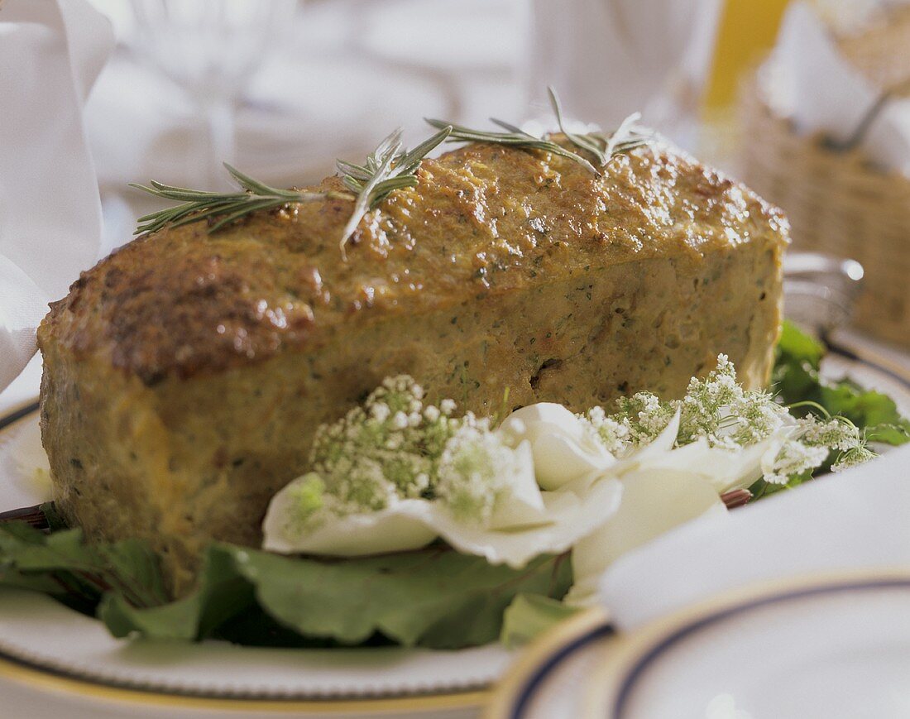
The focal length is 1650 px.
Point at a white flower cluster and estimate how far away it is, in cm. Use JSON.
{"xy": [540, 473], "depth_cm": 46.4}
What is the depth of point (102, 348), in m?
0.44
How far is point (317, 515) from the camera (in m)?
0.43
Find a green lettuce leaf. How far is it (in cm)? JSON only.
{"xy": [347, 599], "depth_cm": 42.3}
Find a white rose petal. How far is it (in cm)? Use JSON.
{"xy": [537, 535], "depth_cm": 43.4}
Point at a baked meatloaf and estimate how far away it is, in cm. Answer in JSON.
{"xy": [405, 299], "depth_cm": 46.0}
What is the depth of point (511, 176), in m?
0.51
